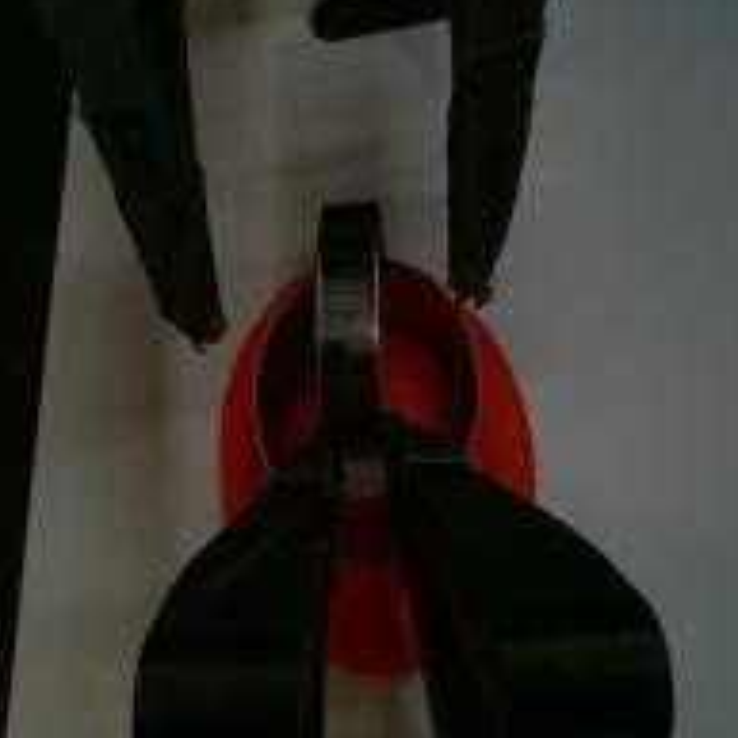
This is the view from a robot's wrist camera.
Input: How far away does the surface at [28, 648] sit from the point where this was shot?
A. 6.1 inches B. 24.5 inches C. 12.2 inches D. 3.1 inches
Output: A.
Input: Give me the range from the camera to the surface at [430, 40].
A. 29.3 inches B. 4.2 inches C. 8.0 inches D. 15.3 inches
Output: C.
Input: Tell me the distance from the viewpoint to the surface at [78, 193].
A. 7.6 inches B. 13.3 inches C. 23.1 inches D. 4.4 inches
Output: A.
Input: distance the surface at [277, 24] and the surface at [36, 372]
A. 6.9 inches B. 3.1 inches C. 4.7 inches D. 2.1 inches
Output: C.
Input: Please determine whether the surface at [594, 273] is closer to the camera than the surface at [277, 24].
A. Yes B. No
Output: A.
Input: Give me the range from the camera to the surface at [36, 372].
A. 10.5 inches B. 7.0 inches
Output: B.
